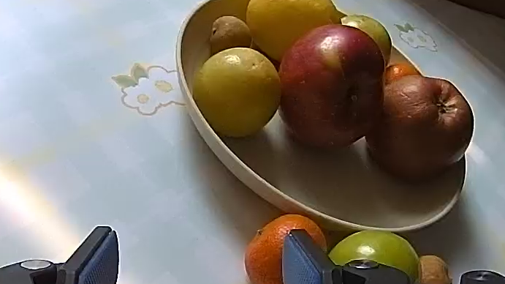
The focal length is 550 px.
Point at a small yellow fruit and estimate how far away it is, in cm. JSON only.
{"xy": [237, 86], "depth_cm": 27.7}
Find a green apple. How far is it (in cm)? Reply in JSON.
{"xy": [372, 244], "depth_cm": 23.2}
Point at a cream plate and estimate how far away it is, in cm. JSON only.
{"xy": [339, 188], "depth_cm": 30.2}
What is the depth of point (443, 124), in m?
0.291
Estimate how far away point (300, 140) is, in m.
0.317
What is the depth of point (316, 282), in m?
0.109
